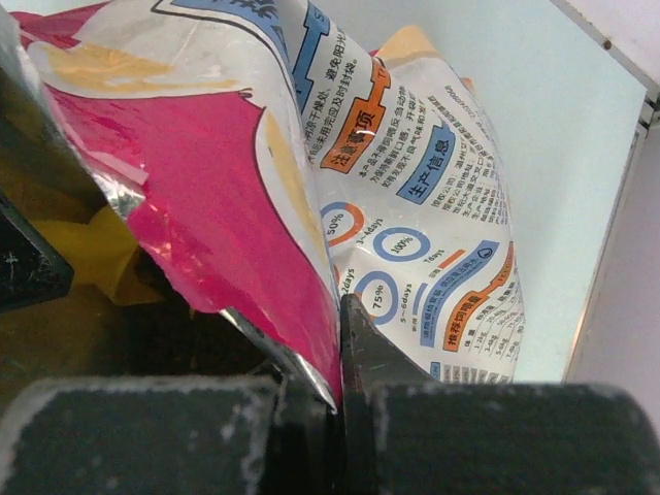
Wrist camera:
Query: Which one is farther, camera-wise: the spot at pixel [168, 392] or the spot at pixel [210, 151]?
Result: spot at pixel [210, 151]
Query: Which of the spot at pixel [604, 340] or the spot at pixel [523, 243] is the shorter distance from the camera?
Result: spot at pixel [523, 243]
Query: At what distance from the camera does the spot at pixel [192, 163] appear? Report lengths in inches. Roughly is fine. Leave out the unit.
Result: 3
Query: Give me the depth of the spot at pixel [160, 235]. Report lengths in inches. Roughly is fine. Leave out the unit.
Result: 3
